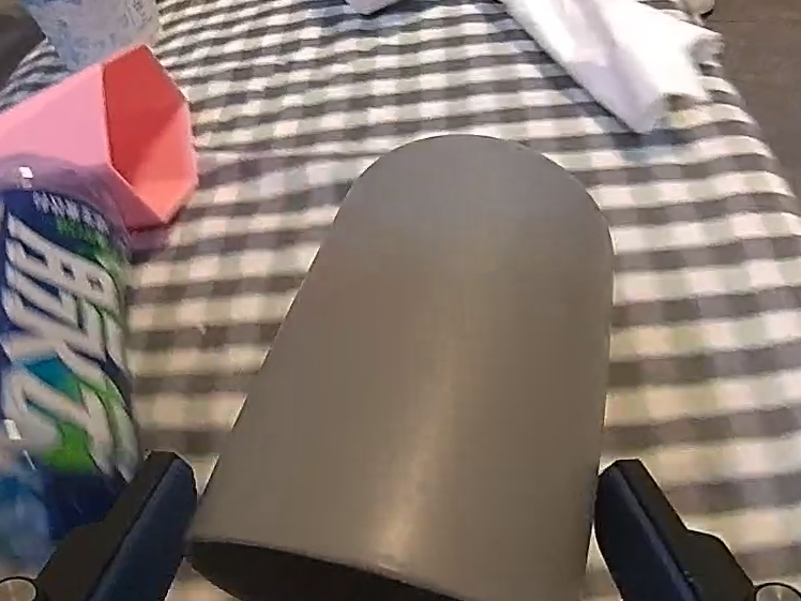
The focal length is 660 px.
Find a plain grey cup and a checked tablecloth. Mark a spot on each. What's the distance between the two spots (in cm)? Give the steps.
Plain grey cup: pixel (428, 384), depth: about 10.2 cm
Checked tablecloth: pixel (718, 321), depth: about 17.6 cm
Difference in the image plane: about 8.8 cm
Depth difference = 17.6 - 10.2 = 7.4 cm
Straight-line distance = sqrt(difference in the image plane^2 + depth difference^2) = sqrt(8.8^2 + 7.4^2) = 11.5 cm
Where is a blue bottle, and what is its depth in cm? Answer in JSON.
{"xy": [23, 361], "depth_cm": 13.6}
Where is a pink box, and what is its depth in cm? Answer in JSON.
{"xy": [76, 151], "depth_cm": 19.5}
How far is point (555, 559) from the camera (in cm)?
9.6
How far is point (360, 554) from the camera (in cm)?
8.4
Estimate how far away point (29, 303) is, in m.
0.149
